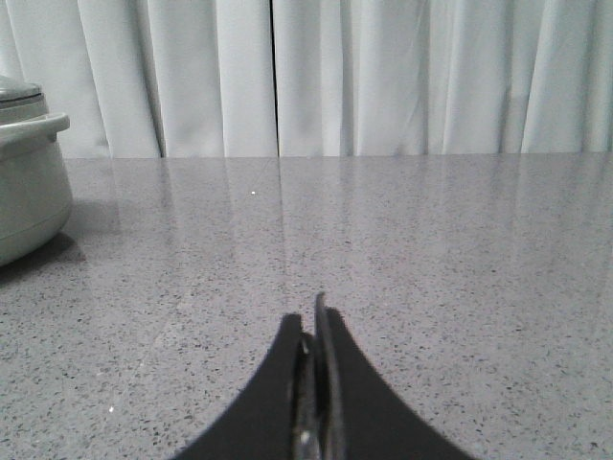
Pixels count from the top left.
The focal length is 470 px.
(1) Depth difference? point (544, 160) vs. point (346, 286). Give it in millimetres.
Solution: 343
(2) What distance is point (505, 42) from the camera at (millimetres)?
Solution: 693
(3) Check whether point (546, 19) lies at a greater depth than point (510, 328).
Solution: yes
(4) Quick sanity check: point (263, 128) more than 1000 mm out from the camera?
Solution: no
